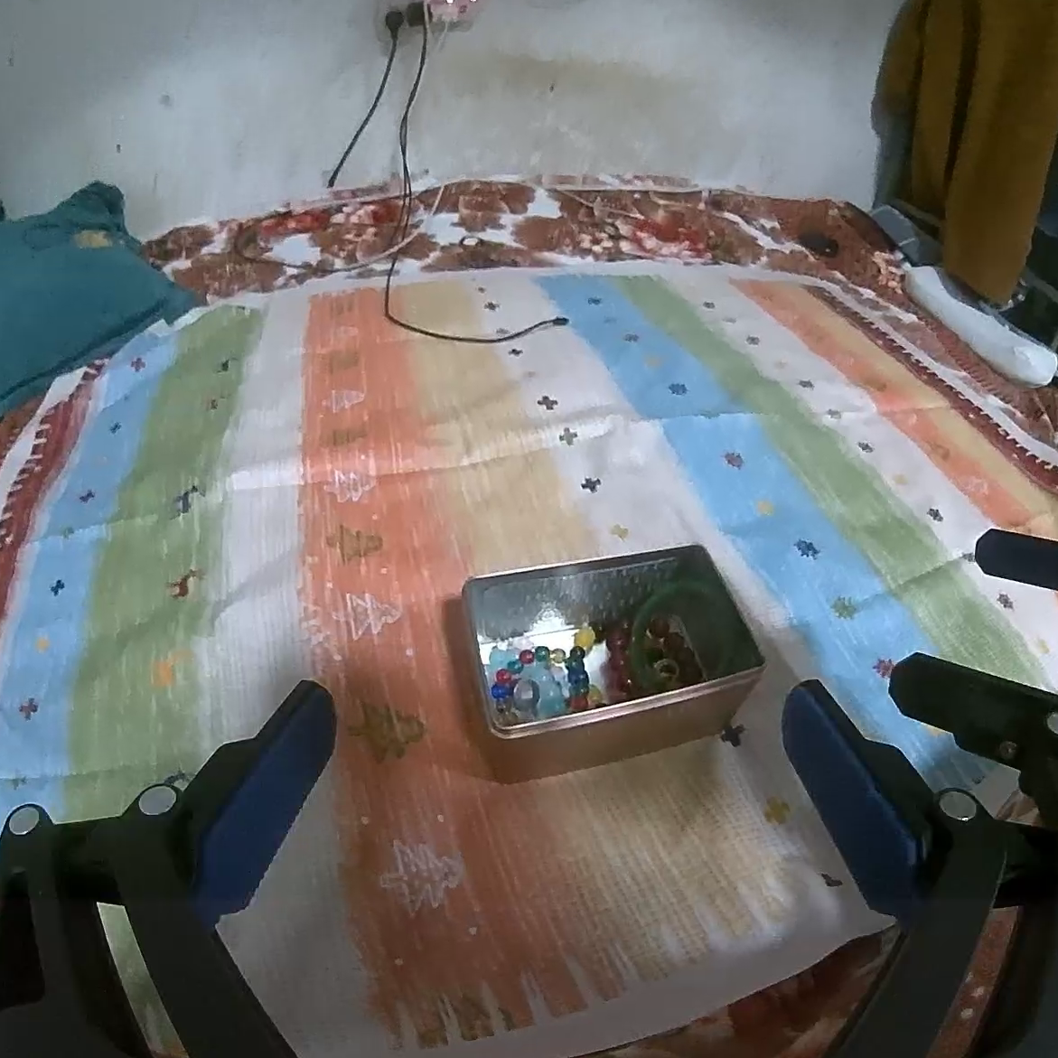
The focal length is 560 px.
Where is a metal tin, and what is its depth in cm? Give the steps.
Location: (540, 604)
Endpoints: (586, 561), (631, 756)
Size in the image = √((631 − 586)² + (756 − 561)²) = 200 px
True size ≈ 10.9 cm
Depth = focal length × true size ÷ size in the image = 560 × 10.9 ÷ 200 = 30.5 cm
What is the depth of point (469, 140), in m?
0.865
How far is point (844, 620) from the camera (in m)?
0.362
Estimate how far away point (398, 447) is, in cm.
45.3
